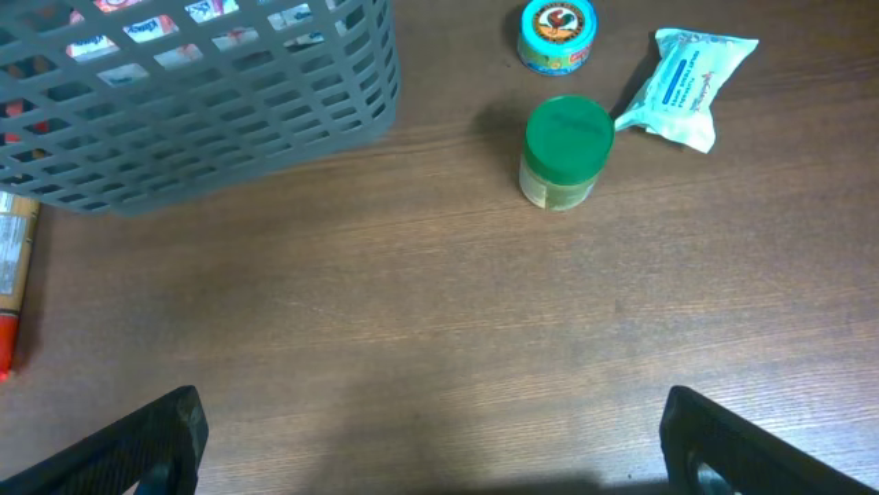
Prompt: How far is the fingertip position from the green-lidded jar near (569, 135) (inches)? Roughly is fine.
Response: 11 in.

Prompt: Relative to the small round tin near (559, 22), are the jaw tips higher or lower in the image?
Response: Lower.

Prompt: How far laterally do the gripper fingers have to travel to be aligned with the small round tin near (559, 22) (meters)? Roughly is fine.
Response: Right by 0.12 m.

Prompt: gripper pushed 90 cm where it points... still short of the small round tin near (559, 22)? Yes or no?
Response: No.

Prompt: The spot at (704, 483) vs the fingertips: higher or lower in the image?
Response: Lower.

